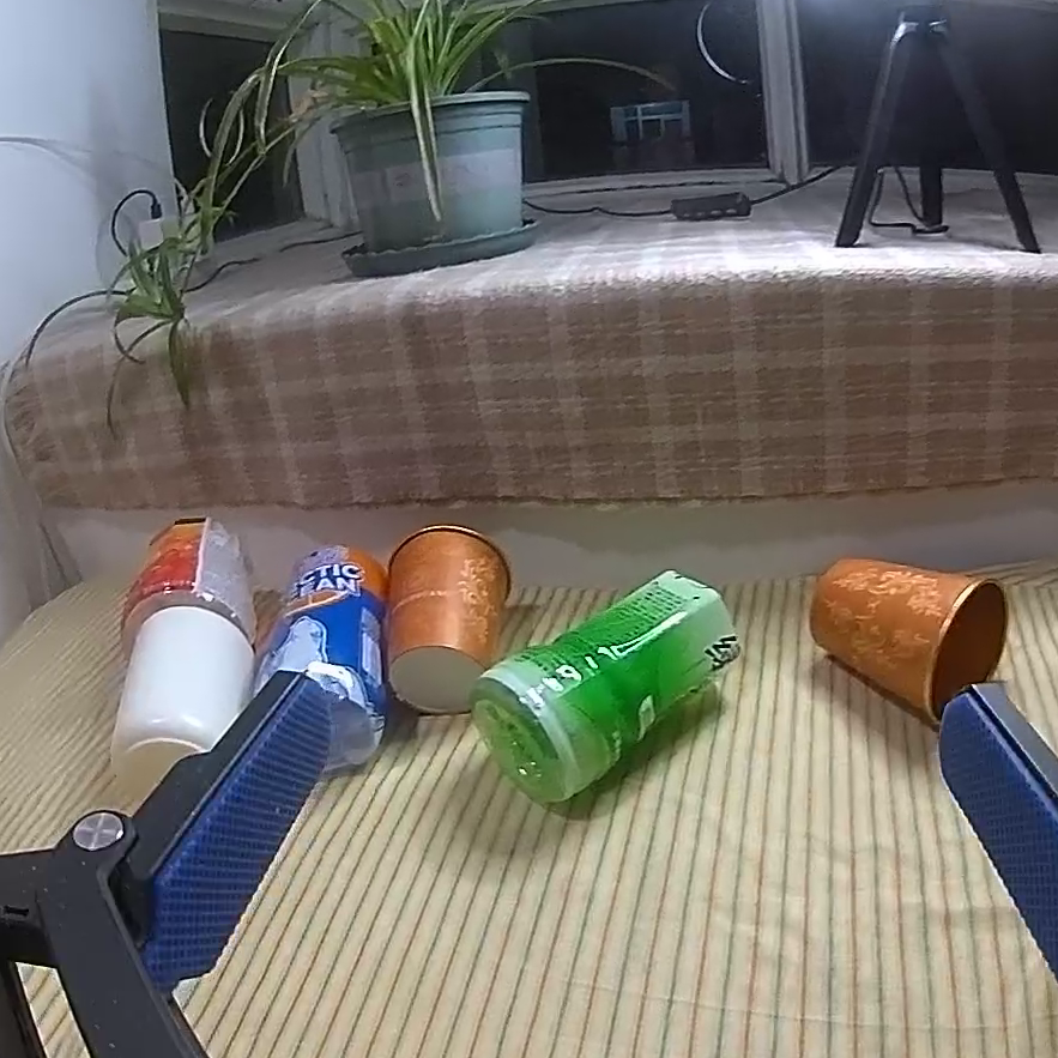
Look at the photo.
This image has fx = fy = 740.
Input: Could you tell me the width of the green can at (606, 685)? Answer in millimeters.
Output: Something like 61 mm.
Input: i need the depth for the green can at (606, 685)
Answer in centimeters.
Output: The camera is 30.2 cm from the green can at (606, 685).
